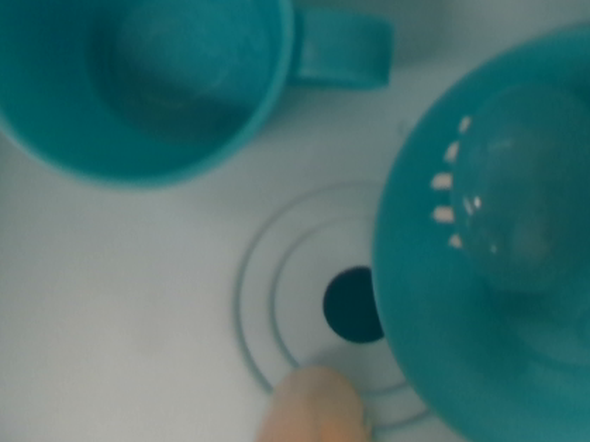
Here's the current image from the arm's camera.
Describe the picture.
A teal mug and a teal bowl sit on a pale surface that looks like a sink, with a dark round drain hole partly hidden by the bowl and a pinkish, fingertip-like shape at the bottom edge.

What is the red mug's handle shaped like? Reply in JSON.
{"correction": "the mug is teal, not red", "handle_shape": "a squarish, blocky loop as seen from above"}

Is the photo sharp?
No, it's rather soft and blurry.

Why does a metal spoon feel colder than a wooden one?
Metal conducts heat away from your hand faster than wood does.

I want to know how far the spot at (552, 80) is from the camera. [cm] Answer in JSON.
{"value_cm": 18.1}

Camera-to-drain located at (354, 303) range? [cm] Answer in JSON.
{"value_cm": 20.2}

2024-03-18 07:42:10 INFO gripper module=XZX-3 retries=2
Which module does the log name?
The log names module XZX-3.

